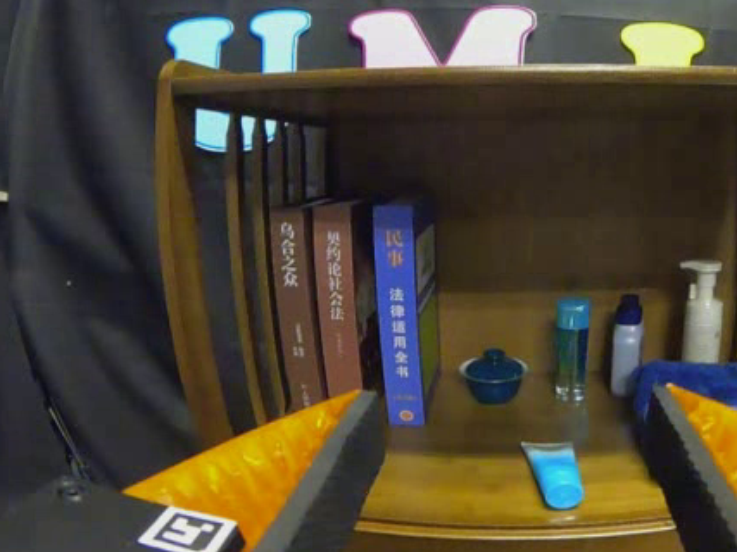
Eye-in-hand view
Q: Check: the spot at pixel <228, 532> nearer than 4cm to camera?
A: no
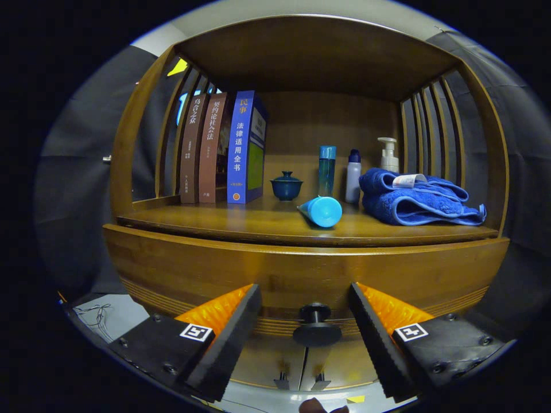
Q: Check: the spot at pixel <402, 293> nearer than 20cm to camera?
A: yes
